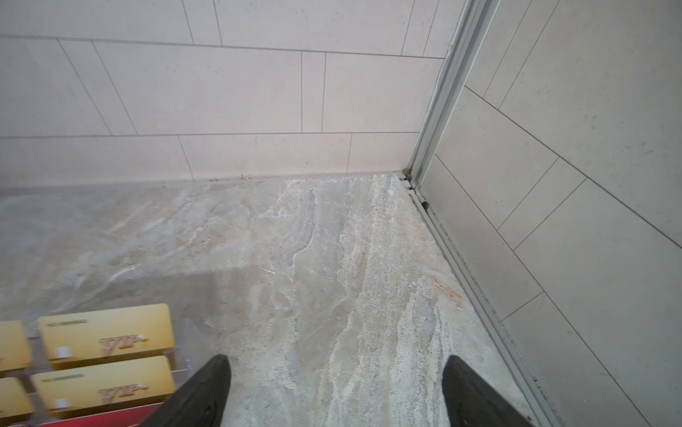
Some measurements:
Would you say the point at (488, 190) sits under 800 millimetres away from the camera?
Yep

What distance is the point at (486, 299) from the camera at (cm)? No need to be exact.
The camera is 40 centimetres from the point at (486, 299).

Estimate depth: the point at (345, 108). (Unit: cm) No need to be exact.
Its depth is about 47 centimetres.

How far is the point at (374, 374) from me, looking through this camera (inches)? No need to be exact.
I'd say 11 inches.

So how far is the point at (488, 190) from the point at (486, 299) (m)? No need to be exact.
My estimate is 0.17 metres.

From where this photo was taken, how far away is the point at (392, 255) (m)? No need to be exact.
That's 0.39 metres.

